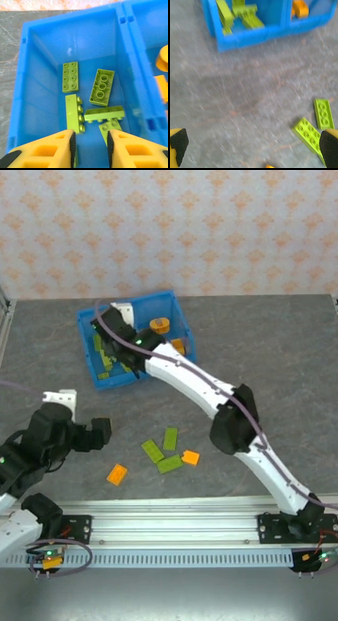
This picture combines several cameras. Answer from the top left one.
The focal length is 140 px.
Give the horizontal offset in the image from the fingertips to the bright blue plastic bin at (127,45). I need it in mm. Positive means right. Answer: +43
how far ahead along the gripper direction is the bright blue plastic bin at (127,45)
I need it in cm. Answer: 10.1
